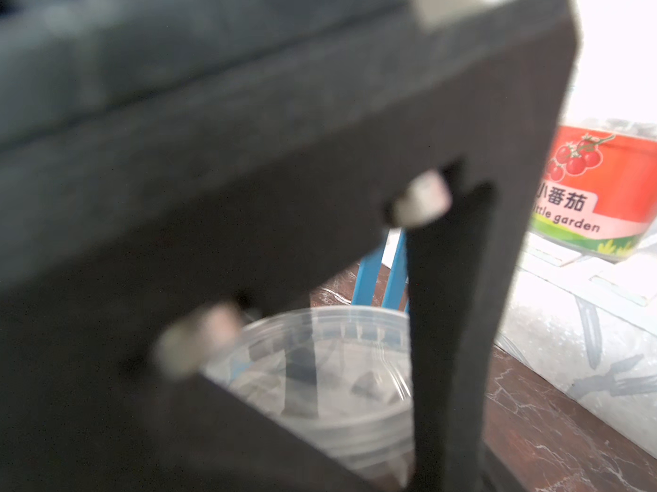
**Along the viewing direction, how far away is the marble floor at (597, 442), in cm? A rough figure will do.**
Around 42cm.

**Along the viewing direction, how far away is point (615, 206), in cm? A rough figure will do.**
It's about 15cm away.

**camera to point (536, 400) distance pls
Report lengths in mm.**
Roughly 465mm.

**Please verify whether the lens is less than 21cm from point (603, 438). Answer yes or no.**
no

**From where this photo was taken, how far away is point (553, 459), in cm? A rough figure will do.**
The camera is 39cm from point (553, 459).

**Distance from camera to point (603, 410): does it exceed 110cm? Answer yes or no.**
no

